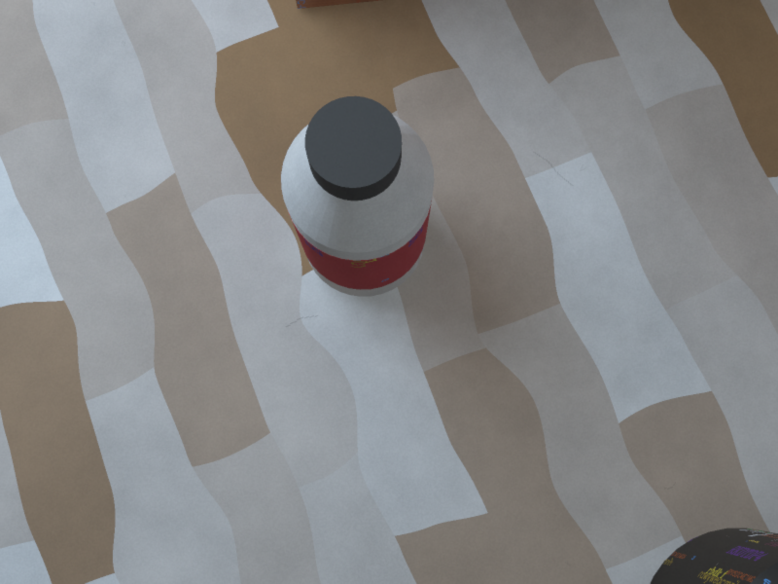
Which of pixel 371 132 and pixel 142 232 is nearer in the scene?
pixel 371 132

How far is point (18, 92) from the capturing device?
1.240 ft

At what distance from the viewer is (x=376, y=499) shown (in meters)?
0.342

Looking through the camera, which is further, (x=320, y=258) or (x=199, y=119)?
(x=199, y=119)

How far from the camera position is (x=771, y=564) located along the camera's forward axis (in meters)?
0.259

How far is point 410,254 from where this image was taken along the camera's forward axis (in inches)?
12.56

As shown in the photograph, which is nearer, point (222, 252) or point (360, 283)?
point (360, 283)

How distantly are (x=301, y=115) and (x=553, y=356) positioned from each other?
156 millimetres

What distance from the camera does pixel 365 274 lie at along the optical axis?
31.7cm

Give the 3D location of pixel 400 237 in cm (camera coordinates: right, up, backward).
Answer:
(0.4, 1.9, -28.3)

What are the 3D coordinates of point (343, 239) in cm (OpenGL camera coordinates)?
(-1.5, 1.8, -27.9)

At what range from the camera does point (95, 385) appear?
0.351m

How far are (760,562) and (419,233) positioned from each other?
0.516ft

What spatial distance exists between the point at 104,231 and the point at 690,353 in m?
0.260

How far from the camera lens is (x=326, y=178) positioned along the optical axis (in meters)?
0.253

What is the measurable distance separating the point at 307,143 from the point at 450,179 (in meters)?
0.126

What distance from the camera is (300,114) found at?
14.79 inches

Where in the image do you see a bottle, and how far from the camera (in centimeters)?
[359, 196], 26.0 centimeters
